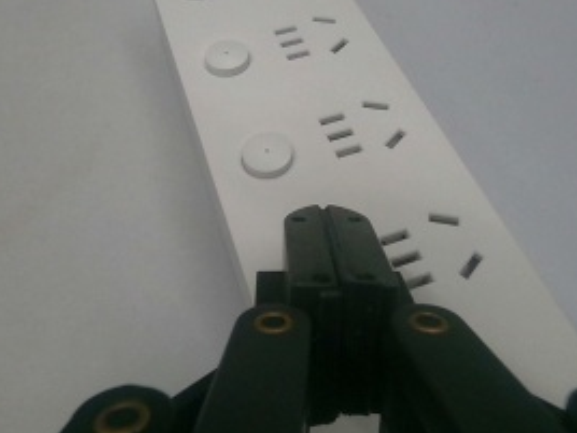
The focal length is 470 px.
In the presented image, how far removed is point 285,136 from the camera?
13.3 centimetres

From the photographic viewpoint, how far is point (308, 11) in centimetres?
16.3

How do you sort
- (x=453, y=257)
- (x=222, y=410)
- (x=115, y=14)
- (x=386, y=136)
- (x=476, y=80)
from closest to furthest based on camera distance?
(x=222, y=410) → (x=453, y=257) → (x=386, y=136) → (x=476, y=80) → (x=115, y=14)

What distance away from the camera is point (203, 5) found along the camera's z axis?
0.165 m

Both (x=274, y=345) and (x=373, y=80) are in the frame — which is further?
(x=373, y=80)

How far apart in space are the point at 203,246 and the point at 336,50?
0.258 feet

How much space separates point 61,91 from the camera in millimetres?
187

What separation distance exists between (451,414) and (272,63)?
122 mm

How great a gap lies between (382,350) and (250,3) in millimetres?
136

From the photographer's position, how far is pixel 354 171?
12.8 cm

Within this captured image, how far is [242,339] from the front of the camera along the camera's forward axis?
0.066 m

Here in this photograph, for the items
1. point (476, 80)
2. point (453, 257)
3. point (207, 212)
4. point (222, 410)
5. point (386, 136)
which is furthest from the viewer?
point (476, 80)

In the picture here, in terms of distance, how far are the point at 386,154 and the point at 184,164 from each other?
75mm

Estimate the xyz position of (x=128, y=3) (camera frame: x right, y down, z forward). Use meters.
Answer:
(-0.075, -0.100, 0.216)

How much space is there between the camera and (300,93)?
14.3 cm

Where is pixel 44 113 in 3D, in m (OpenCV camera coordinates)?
(-0.096, -0.041, 0.181)

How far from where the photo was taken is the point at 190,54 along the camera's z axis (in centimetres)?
15.3

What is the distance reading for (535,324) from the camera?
0.086m

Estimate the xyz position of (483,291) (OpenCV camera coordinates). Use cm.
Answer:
(3.7, 1.4, 9.0)

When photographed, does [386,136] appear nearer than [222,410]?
No

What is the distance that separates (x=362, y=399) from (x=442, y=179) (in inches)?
2.75

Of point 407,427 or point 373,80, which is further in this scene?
point 373,80

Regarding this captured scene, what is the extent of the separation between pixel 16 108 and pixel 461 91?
17.8 centimetres
